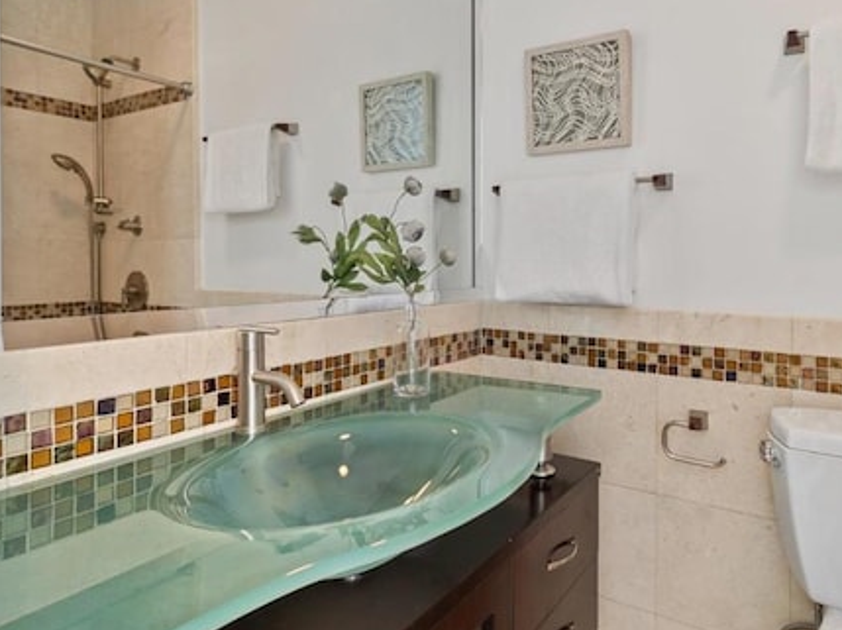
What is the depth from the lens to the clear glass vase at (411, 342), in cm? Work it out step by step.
Edge pixels: (414, 300), (410, 398)
Real size across the line of sight ≈ 24.3 cm
Apparent size = √((414 - 410)² + (398 - 300)²) = 98 px
Focal length ≈ 590 px
Depth = focal length × real size / apparent size = 590 × 24.3 / 98 = 146.3 cm
